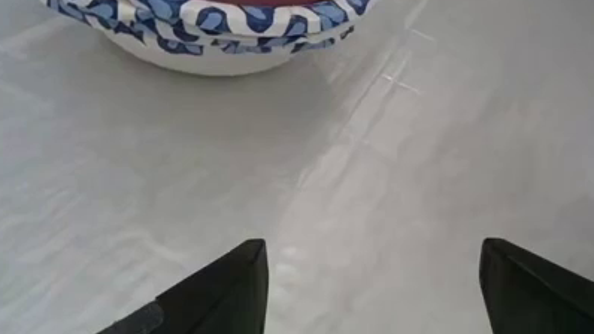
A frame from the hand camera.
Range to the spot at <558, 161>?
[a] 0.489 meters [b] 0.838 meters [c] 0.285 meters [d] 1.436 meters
[c] 0.285 meters
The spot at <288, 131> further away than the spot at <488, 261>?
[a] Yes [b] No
[a] Yes
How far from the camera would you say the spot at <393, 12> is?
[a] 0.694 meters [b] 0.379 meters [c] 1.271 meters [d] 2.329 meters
[b] 0.379 meters
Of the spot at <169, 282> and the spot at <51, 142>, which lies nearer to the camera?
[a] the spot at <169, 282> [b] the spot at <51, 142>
[a] the spot at <169, 282>
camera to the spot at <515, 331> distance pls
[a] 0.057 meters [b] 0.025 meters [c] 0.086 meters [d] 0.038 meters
[c] 0.086 meters
